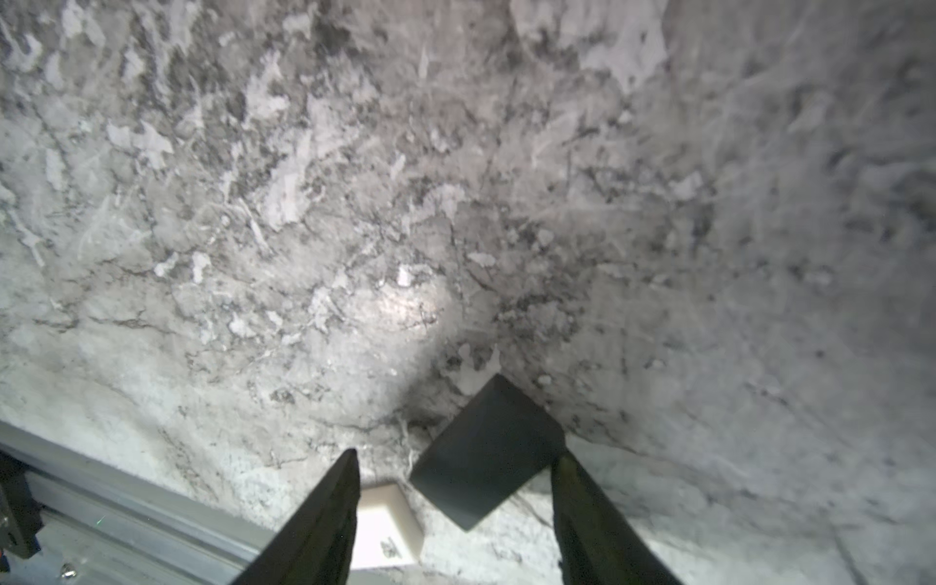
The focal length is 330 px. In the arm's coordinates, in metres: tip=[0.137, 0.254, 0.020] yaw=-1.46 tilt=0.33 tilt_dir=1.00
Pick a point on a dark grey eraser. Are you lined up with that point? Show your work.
Dark grey eraser: pixel (484, 451)
Going straight down, the gripper lands at: (458, 471)
Gap right in the image ≈ 0.007 m
Gap up in the image ≈ 0.009 m
Image right, in the arm's axes = (cos(yaw), sin(yaw)) = (cos(-1.46), sin(-1.46)) = (0.111, -0.994)
Image up, in the arm's axes = (-sin(yaw), cos(yaw)) = (0.994, 0.111)
Move = gap right · image right + gap up · image up = 0.007 · (0.111, -0.994) + 0.009 · (0.994, 0.111) = (0.010, -0.006) m
Target = tip + move = (0.137, 0.254) + (0.010, -0.006) = (0.147, 0.248) m
Length of the move = √(0.010² + (-0.006)²) = 0.012 m
Lined up (within 0.02 m)? 0.012 < 0.02, so yes
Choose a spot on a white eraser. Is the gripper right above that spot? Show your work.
White eraser: pixel (388, 527)
Going straight down, the gripper lands at: (458, 471)
Gap right in the image ≈ -0.026 m
Gap up in the image ≈ -0.030 m
Image right, in the arm's axes = (cos(yaw), sin(yaw)) = (cos(-1.46), sin(-1.46)) = (0.111, -0.994)
Image up, in the arm's axes = (-sin(yaw), cos(yaw)) = (0.994, 0.111)
Move = gap right · image right + gap up · image up = -0.026 · (0.111, -0.994) + (-0.030) · (0.994, 0.111) = (-0.033, 0.023) m
Target = tip + move = (0.137, 0.254) + (-0.033, 0.023) = (0.104, 0.277) m
Length of the move = √((-0.033)² + 0.023²) = 0.040 m
Lined up (within 0.02 m)? 0.040 ≥ 0.02, so no
